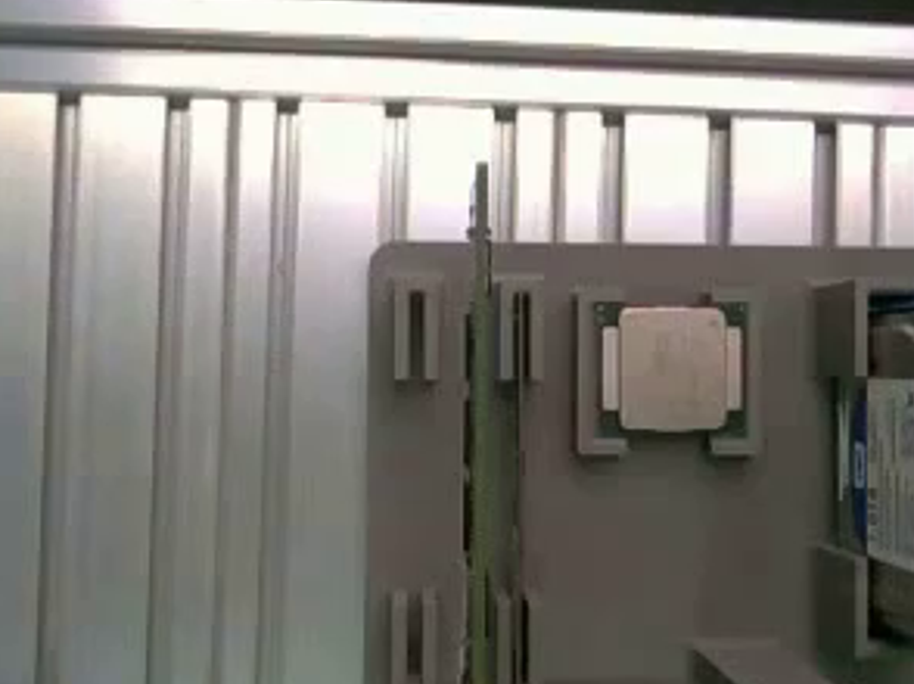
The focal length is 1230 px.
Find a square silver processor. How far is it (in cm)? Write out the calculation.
Pixel: (673, 349)
Endpoints: (674, 309), (674, 430)
Apparent size = 430 - 309 = 121 px
Real size ≈ 4.2 cm
Distance from the camera = focal length × real size / apparent size = 1230 × 4.2 / 121 = 42.7 cm
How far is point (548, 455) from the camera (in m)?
0.436
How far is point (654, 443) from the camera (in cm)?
43.7
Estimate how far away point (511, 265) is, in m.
0.440
